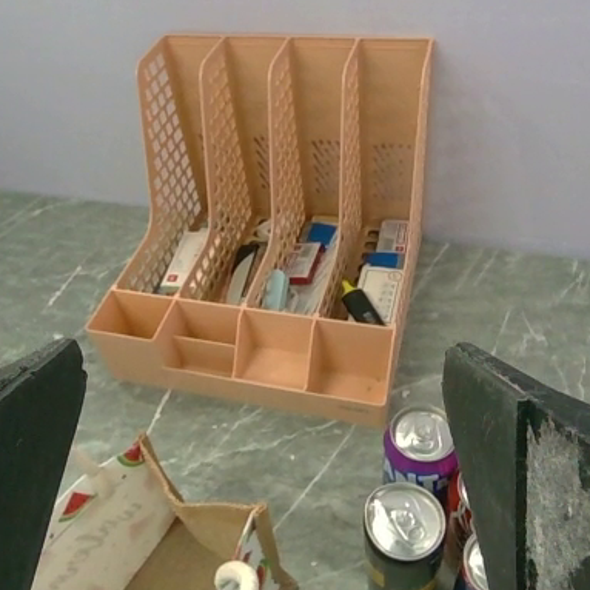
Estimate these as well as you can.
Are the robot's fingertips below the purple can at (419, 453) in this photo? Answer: no
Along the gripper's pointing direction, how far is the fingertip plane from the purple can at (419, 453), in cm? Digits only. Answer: 11.7
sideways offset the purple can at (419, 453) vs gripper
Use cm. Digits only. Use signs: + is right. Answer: 10.9
